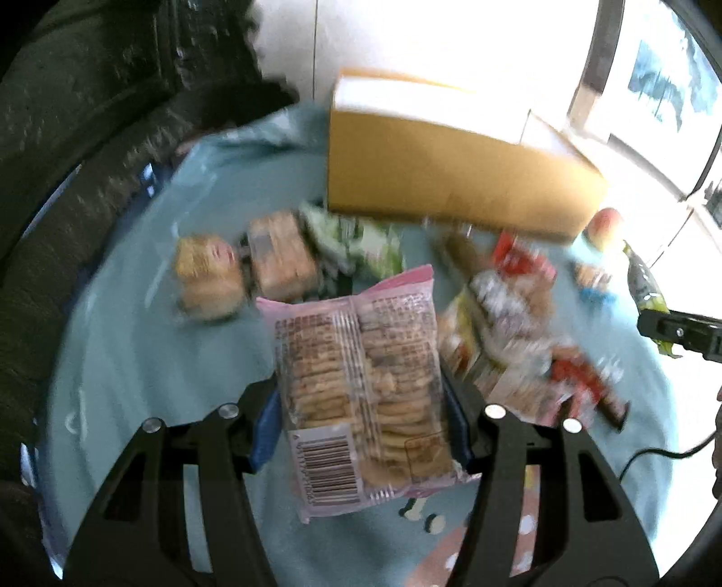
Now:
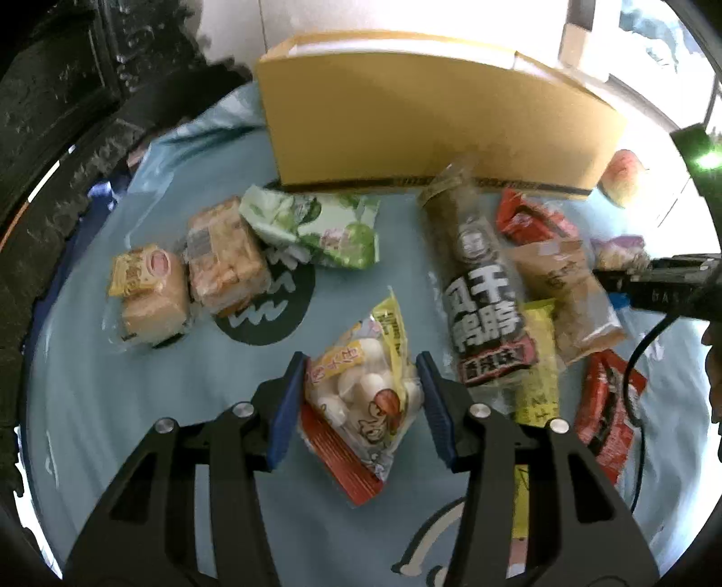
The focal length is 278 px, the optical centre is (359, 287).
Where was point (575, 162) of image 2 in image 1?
[563, 215]
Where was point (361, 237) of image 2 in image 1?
[391, 257]
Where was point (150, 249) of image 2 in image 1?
[214, 240]
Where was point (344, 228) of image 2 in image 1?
[379, 249]
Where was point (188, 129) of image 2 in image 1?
[238, 136]
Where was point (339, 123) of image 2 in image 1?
[384, 166]
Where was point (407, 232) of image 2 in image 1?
[423, 259]
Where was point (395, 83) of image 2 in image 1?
[433, 143]
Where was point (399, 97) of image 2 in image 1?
[433, 154]
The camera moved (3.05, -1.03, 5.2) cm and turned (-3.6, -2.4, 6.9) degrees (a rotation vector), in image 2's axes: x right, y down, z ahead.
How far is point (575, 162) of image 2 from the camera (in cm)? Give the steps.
Match in image 1: (563, 215)
Lens distortion: too large to triangulate
Estimated depth ≈ 18.1 cm
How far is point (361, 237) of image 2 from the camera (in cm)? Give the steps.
Match in image 1: (391, 257)
Lens distortion: small
Without the rotation = (391, 257) rotated by (3.6, 2.4, -6.9) degrees = (398, 235)
Parallax in x = 398 − 361 = 37 px
Pixels from centre = 398 − 359 = 39 px
Depth = (focal length × move right − pixels from centre × move ahead) ÷ parallax = (278 × 3.05 − 39 × 5.2) ÷ 37 = (847.9 − 202.8) ÷ 37 = 645.1 ÷ 37 = 17.4 cm
